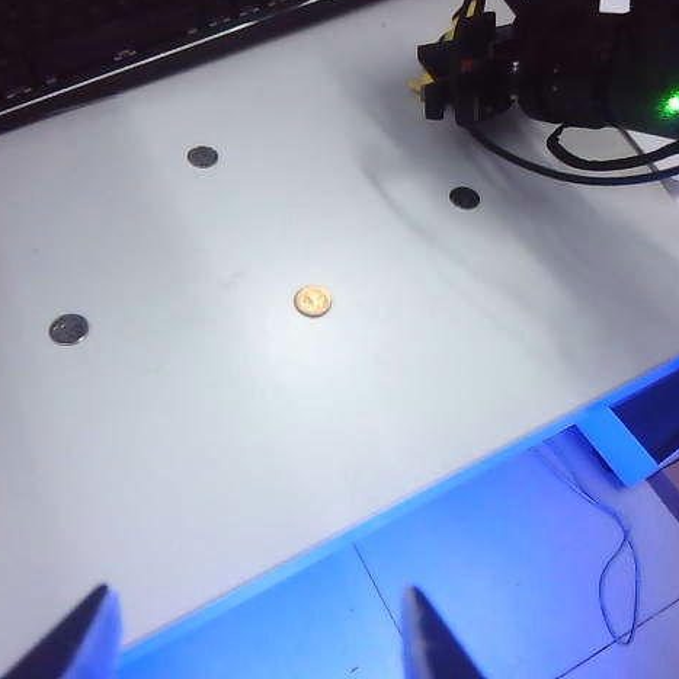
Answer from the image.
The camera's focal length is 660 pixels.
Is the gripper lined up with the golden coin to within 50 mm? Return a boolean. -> false
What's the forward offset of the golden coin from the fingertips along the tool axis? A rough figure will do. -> Along the gripper's pointing direction, the golden coin lies ahead of the fingertips by 255 mm.
